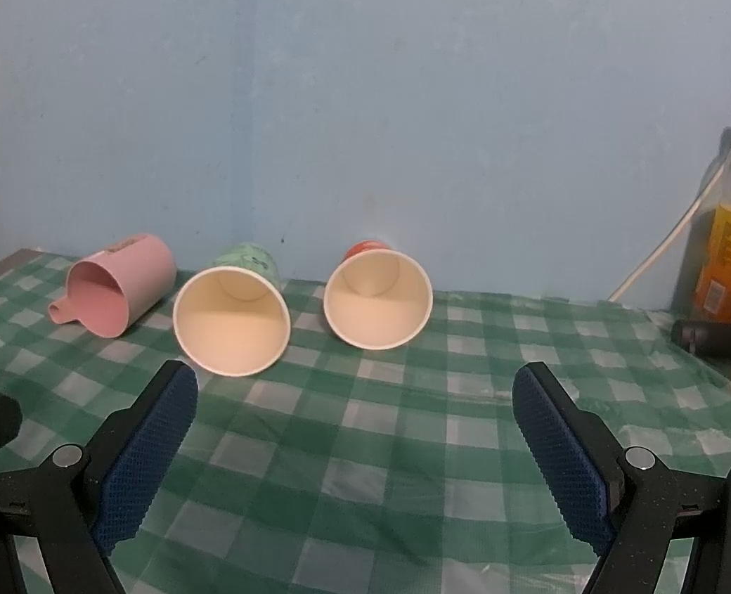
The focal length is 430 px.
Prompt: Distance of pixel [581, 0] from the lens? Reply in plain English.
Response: About 0.307 m.

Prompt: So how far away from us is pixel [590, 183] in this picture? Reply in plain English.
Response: I'd say 0.389 m.

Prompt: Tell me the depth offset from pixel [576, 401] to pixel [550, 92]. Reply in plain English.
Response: Pixel [550, 92] is 0.059 m farther back.

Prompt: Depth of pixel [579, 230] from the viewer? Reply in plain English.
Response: Approximately 0.412 m.

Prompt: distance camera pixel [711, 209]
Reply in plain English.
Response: 0.378 m from the camera.

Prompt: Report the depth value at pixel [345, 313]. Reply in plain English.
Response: The depth is 0.371 m.

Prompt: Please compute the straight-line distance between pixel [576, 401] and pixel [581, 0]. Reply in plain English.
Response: My estimate is 0.364 m.

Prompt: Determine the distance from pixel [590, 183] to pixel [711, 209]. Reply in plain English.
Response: Close to 0.175 m.

